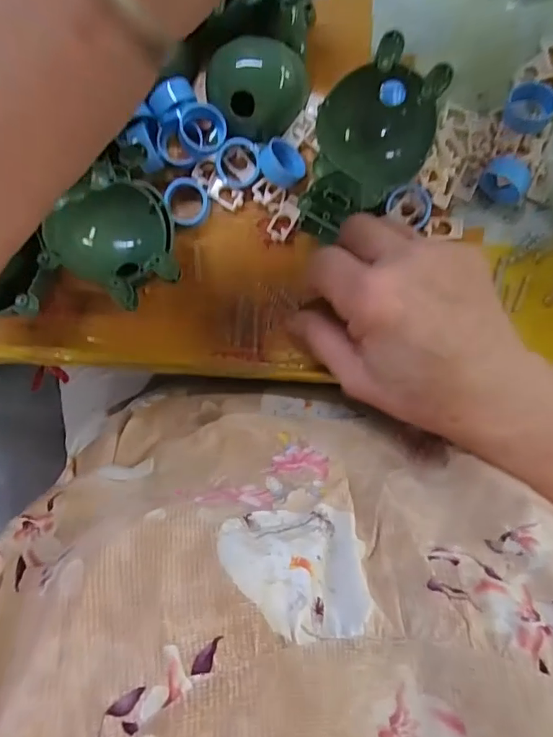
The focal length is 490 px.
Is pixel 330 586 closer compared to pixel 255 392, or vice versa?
pixel 330 586

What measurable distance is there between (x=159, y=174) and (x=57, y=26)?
0.169 metres

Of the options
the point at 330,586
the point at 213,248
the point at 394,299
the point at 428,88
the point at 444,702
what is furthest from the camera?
the point at 213,248

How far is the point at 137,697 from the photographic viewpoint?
0.133 metres

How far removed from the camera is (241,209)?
29.7 centimetres

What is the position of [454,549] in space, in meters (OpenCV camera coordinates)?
(0.069, 0.070, 0.191)

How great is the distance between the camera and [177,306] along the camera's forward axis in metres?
0.303

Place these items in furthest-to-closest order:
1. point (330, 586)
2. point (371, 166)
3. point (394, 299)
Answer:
point (371, 166)
point (394, 299)
point (330, 586)

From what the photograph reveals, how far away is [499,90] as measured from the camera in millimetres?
285

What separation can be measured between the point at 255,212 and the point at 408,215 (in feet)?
0.297

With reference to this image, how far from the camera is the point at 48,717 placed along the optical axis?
5.14 inches

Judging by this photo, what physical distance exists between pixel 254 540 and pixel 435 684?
73 mm

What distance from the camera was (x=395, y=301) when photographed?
0.208 m

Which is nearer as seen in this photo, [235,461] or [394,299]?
[394,299]

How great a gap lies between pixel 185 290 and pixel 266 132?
0.102 meters

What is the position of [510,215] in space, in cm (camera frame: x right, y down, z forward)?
(13.7, -9.0, 28.9)

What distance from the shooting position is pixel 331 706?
0.144 meters

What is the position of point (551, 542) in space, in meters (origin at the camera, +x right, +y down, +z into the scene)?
(0.103, 0.066, 0.186)

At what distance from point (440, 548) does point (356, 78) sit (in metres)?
0.231

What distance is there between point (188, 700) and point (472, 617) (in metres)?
0.095

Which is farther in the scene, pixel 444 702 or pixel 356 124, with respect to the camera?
pixel 356 124

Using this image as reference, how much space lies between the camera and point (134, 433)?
12.24 inches

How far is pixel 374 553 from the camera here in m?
0.193
